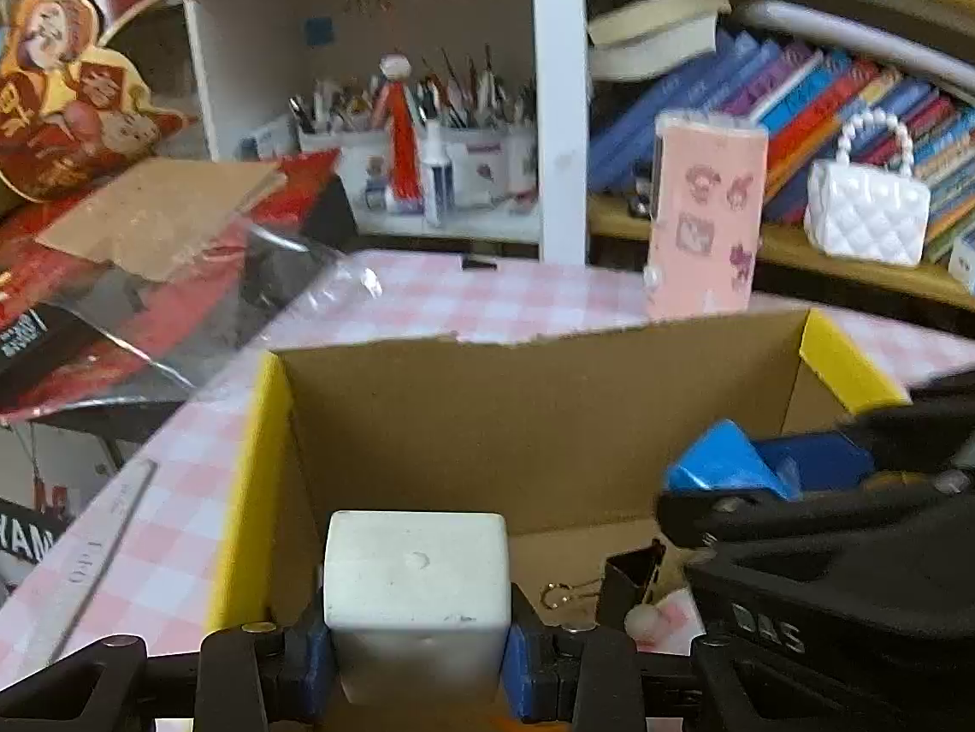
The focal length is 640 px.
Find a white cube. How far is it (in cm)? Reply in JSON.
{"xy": [416, 589], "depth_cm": 12.3}
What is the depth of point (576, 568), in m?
0.293
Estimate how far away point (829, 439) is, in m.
0.156
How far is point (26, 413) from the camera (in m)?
0.430
